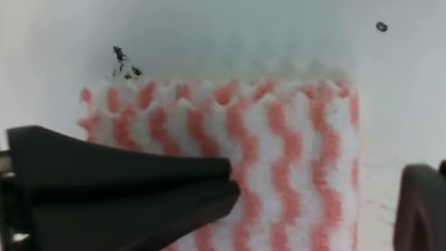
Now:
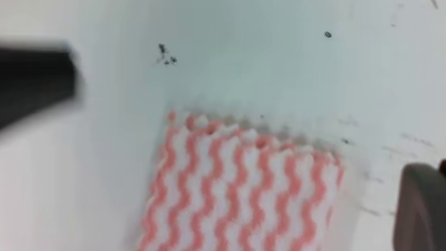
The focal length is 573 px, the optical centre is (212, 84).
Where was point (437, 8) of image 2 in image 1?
out of view
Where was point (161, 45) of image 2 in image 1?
[116, 49]
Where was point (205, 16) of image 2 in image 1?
[179, 2]
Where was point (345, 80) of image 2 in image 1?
[402, 99]
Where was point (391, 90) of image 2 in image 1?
out of view
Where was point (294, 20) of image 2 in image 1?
[318, 4]
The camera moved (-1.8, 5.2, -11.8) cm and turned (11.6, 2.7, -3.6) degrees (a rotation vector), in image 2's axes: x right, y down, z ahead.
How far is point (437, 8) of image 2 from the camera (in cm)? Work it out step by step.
Match in image 1: out of view, so can't triangulate
Depth ≈ 31.4 cm
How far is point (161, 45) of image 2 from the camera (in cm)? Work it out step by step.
Match in image 1: (116, 49)
Lens distortion: small
Without the rotation = (116, 49) rotated by (-11.6, -2.7, 3.6) degrees = (86, 159)
Disparity in y = 159 - 45 = 114 px
Pixels from centre = 159 - 84 = 75 px
Depth = (focal length × move down - pixels from centre × move ahead) / disparity = (573 × 5.2 - 75 × (-11.8)) / 114 = (2979.6 - (-885)) / 114 = 3864.6 / 114 = 33.9 cm
